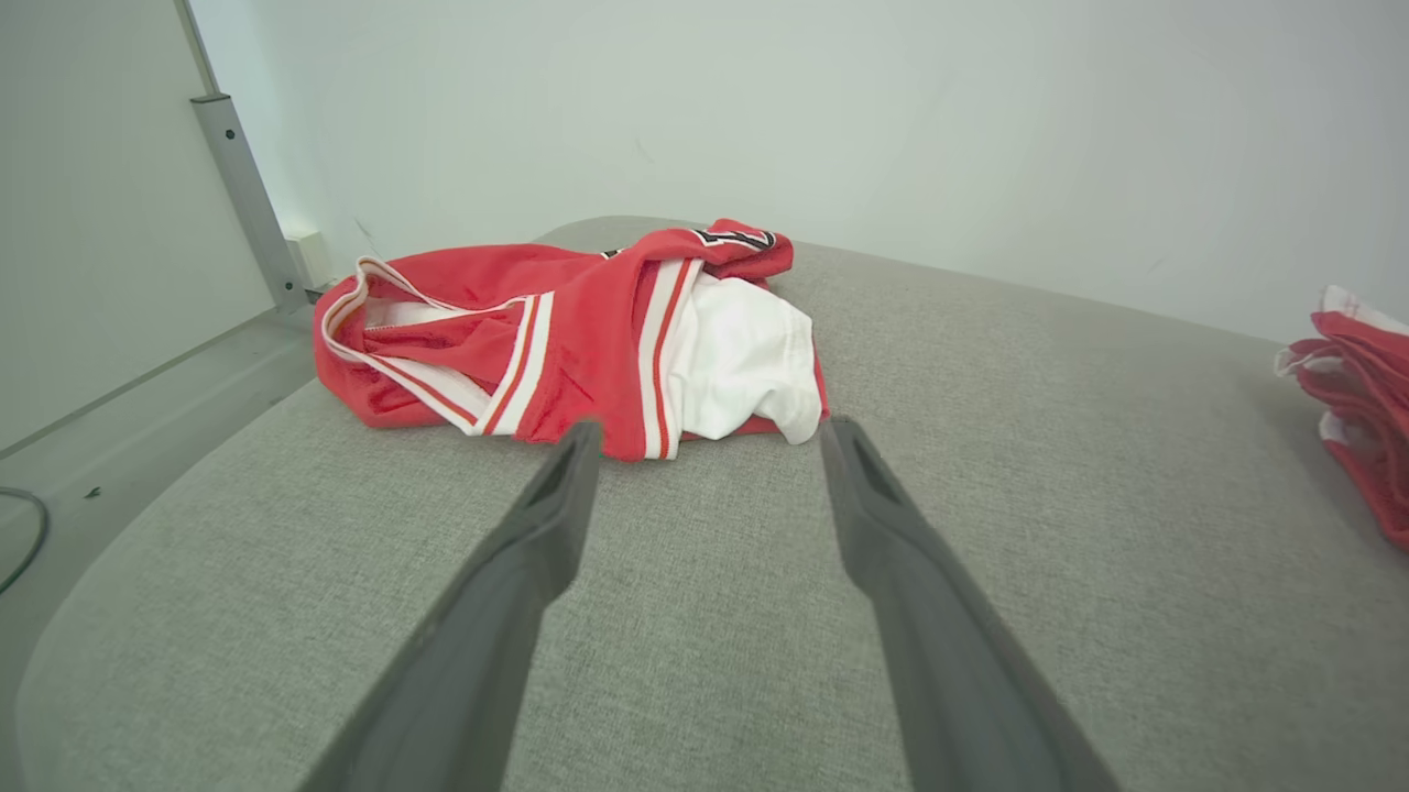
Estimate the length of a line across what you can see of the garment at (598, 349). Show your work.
True span ≈ 24.7 cm
Edge pixels: (321, 378), (810, 327)
Span in the image = √((810 - 321)² + (378 - 327)²) = 492 px
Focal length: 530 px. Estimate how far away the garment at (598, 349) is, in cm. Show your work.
Distance = focal length × true span / span in the image = 530 × 24.7 / 492 = 26.6 cm
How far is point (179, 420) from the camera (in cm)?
75.2
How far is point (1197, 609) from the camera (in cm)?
19.1
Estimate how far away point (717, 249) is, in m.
0.284
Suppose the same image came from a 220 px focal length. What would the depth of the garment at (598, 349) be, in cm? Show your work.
Distance = focal length × true span / span in the image = 220 × 24.7 / 492 = 11.0 cm
